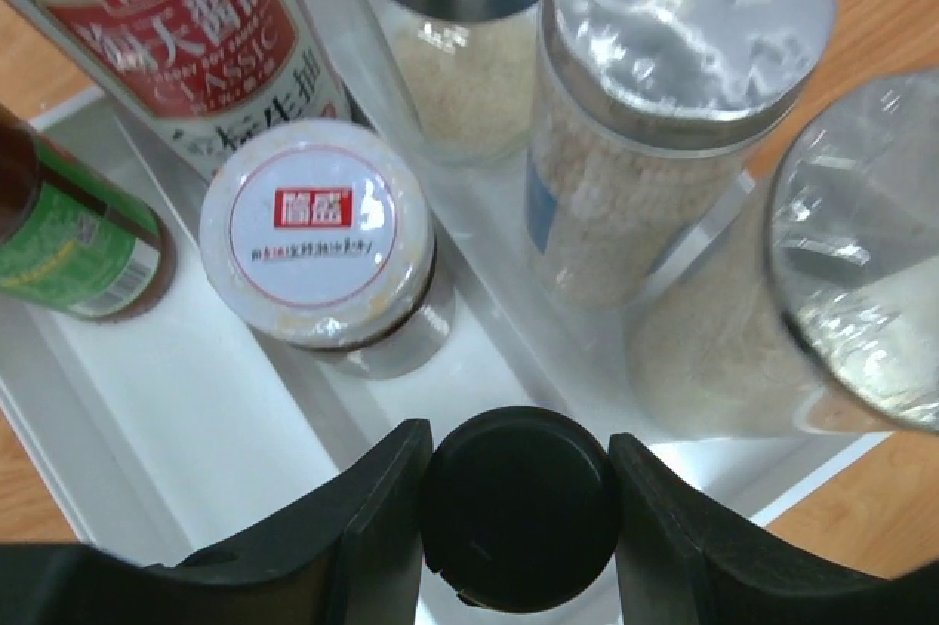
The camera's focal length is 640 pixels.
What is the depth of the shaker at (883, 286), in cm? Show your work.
Physical size ≈ 6.3 cm
Opposite edges: (882, 79), (884, 429)
Size in the image = √((884 - 882)² + (429 - 79)²) = 350 px
Depth = focal length × physical size / size in the image = 640 × 6.3 / 350 = 11.5 cm
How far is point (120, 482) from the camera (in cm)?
24.4
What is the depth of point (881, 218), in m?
0.112
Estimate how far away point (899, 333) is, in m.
0.109
